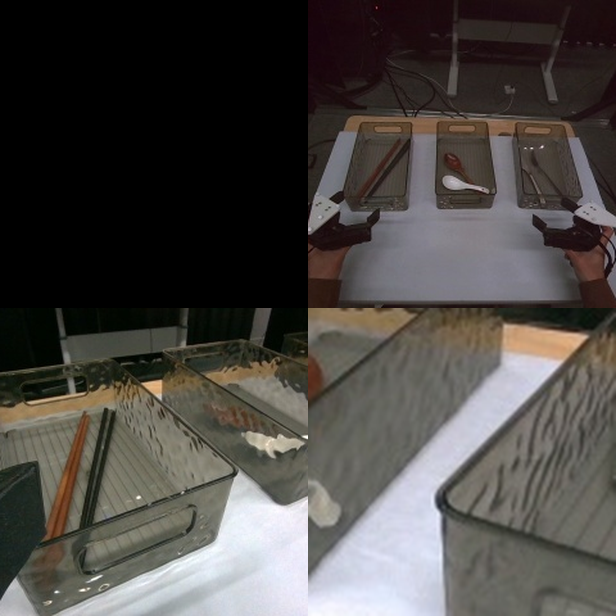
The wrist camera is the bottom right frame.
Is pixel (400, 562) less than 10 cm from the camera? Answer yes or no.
No.
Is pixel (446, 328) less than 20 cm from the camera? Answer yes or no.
No.
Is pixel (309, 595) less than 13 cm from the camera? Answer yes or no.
No.
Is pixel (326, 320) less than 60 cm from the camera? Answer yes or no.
Yes.
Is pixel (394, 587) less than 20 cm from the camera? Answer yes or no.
No.
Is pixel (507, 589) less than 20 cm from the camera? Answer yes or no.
Yes.
